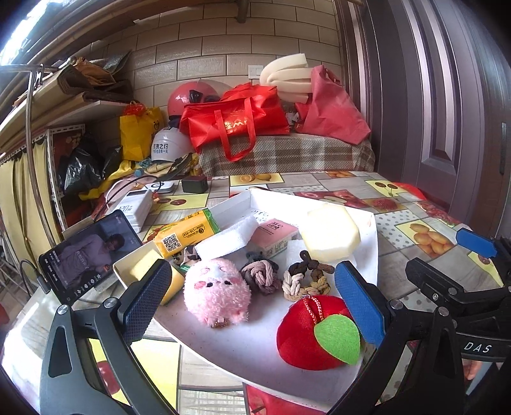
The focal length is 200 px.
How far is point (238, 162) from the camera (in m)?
0.734
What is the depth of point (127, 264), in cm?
19.0
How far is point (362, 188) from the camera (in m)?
0.513
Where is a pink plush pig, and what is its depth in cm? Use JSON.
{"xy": [217, 294], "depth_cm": 15.3}
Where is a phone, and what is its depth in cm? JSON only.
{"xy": [109, 234], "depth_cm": 22.3}
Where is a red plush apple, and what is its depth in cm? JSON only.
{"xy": [299, 348], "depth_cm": 10.9}
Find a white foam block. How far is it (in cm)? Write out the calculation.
Location: (231, 239)
Opposite edges: (223, 230), (235, 251)
Size in pixels = √((235 - 223)² + (251 - 230)²) = 24 px
Real size ≈ 2.2 cm
Depth = focal length · real size / size in pixels = 200 · 2.2 / 24 = 18.3 cm
